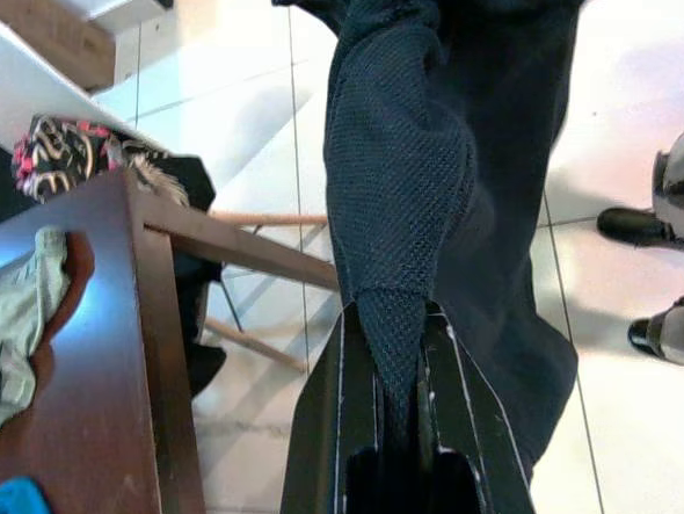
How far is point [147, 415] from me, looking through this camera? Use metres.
0.408 metres
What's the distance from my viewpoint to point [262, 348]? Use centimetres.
101.9 centimetres
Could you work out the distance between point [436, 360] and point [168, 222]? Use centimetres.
50.2 centimetres
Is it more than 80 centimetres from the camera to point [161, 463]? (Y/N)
N
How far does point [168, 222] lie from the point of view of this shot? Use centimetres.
52.6 centimetres
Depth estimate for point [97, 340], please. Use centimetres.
44.7 centimetres
